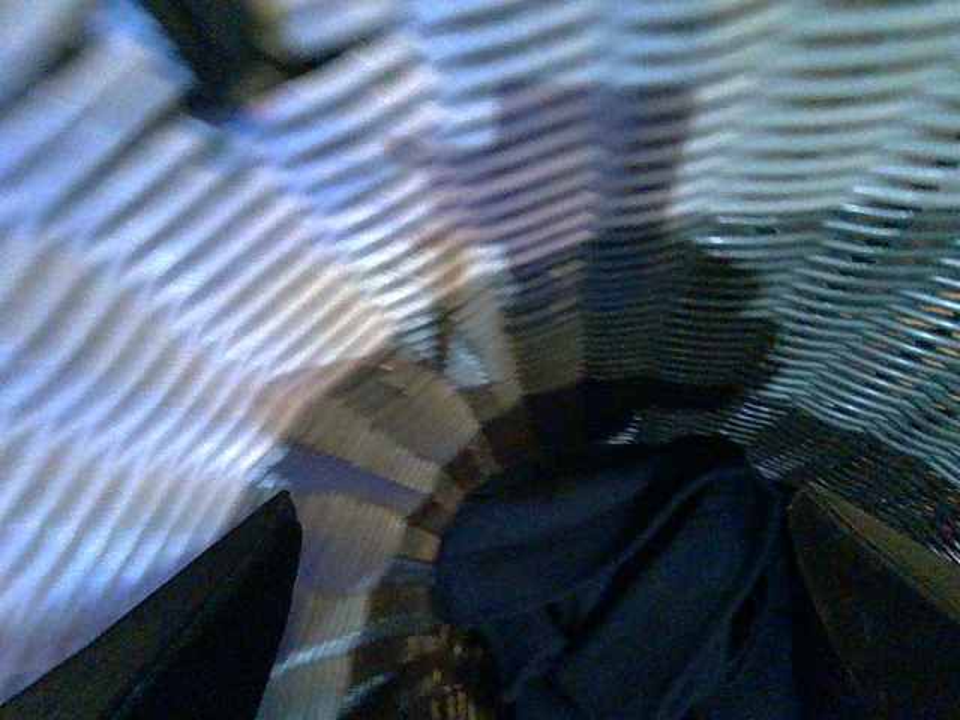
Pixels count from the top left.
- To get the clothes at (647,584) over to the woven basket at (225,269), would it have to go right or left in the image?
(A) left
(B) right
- (A) left
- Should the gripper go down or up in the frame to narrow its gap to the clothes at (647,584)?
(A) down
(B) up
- (A) down
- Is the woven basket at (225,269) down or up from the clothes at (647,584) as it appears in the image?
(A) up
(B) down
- (A) up
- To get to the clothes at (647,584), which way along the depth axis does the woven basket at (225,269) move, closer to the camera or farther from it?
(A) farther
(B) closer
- (A) farther
